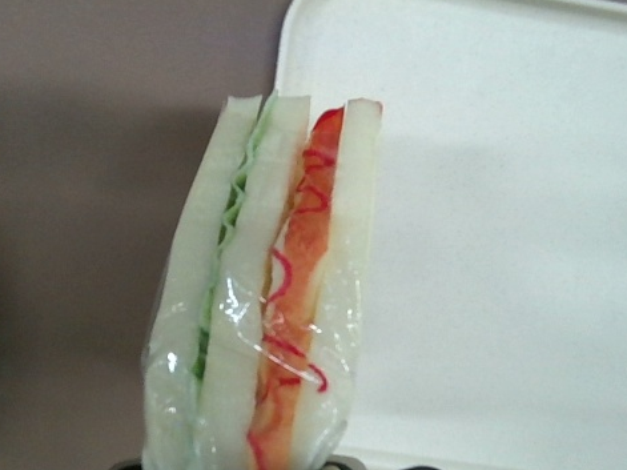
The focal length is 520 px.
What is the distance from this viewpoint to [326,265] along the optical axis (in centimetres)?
12.4

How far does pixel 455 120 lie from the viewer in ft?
0.809

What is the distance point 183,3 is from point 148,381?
0.184 metres

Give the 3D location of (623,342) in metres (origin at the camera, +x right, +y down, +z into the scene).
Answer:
(0.170, 0.059, 0.279)

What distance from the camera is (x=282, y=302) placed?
0.386 ft

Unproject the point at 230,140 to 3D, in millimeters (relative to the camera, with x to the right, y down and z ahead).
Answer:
(-24, -27, 153)

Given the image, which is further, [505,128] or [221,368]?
[505,128]

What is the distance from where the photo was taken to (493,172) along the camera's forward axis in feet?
0.830

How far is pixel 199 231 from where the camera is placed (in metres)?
0.133

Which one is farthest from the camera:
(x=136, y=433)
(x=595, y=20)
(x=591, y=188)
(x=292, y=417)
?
(x=136, y=433)

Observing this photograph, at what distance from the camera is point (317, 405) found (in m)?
0.108

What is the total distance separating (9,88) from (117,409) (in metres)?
0.183

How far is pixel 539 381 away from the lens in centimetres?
28.6

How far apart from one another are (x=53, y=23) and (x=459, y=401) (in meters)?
0.283

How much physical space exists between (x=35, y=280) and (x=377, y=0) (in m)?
0.223

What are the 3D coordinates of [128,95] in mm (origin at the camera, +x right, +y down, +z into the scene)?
(-88, -66, 248)

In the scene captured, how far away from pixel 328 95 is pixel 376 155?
0.346 ft

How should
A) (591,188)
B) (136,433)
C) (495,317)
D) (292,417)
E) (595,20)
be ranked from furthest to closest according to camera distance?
(136,433) → (495,317) → (591,188) → (595,20) → (292,417)

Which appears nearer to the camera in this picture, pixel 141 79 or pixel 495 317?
pixel 141 79

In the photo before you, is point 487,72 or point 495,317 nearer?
point 487,72

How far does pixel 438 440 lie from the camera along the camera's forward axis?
0.299m

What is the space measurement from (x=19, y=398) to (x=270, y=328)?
25.7 cm

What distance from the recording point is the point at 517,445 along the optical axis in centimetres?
29.9
